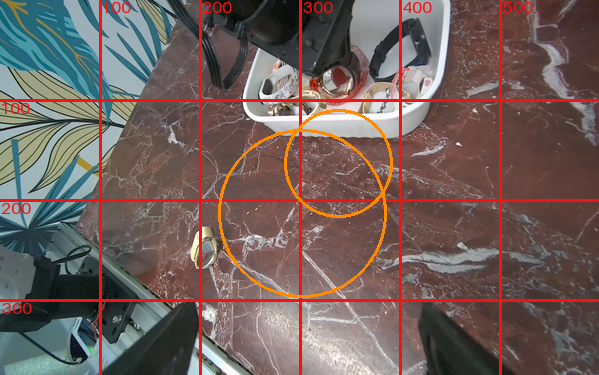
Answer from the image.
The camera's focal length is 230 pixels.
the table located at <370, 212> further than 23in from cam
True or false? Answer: false
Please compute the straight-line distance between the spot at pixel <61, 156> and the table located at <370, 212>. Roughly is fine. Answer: 29in
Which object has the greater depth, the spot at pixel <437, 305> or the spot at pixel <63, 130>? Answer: the spot at pixel <63, 130>
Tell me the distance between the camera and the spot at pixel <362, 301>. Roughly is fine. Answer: 10in
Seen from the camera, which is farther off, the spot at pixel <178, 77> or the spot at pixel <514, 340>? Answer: the spot at pixel <178, 77>
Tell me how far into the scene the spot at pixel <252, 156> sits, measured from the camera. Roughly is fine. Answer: 15in
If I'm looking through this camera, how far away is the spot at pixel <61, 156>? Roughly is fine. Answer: 23in
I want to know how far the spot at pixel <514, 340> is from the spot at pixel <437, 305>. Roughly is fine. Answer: 2in
